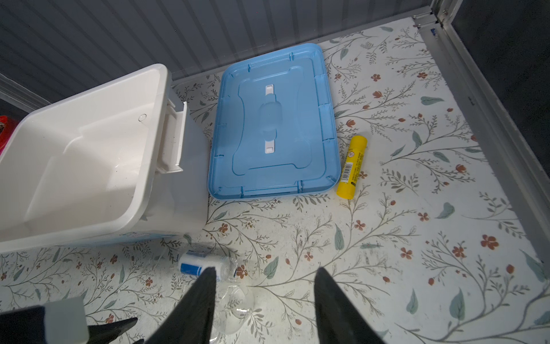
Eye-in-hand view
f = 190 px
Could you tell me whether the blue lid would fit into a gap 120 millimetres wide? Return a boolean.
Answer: False
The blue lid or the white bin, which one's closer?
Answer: The blue lid is closest.
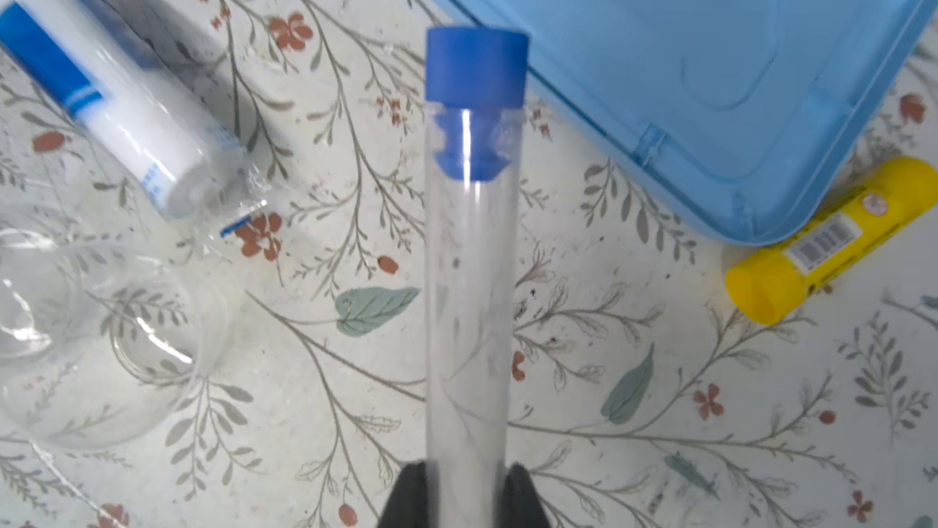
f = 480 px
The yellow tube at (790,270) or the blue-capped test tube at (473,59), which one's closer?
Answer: The blue-capped test tube is closest.
